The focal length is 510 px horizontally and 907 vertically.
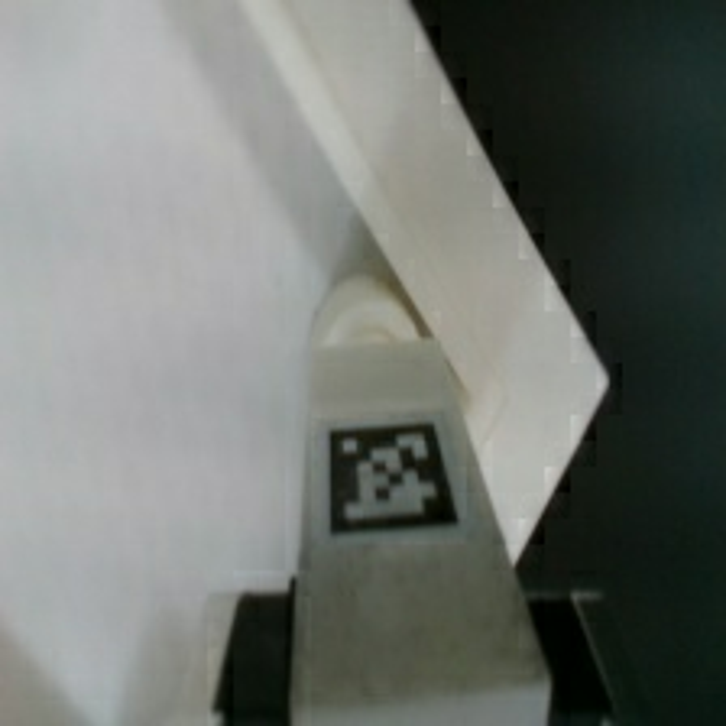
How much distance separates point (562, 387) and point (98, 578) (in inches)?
5.41

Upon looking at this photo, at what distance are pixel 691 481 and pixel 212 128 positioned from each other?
0.544 ft

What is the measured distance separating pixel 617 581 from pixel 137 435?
157 millimetres

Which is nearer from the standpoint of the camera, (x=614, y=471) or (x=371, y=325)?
(x=371, y=325)

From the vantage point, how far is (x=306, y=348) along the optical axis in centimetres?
15.2

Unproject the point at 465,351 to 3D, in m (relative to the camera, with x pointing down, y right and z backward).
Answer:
(-0.001, 0.025, -0.131)

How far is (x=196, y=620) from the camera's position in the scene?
6.25 inches

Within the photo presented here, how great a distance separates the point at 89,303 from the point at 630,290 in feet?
0.53

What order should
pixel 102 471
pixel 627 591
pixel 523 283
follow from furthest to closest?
1. pixel 627 591
2. pixel 102 471
3. pixel 523 283

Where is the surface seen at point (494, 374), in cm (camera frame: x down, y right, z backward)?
(0.2, 3.3, -13.2)

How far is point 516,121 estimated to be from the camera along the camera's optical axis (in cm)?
15.3

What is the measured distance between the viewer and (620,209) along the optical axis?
0.16 metres

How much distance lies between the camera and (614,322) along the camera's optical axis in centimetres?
16.3

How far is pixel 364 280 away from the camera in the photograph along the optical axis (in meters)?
0.14

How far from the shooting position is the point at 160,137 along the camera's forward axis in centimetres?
14.1

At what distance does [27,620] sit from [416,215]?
135mm

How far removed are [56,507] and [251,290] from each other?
0.223ft

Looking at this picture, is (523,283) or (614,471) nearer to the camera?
(523,283)

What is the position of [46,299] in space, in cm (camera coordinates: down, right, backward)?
(-0.9, -9.0, -14.4)

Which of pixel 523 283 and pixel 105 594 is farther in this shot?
pixel 105 594

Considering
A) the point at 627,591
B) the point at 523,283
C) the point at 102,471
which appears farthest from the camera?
the point at 627,591

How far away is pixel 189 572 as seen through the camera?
0.16 m

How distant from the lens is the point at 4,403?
0.15 m
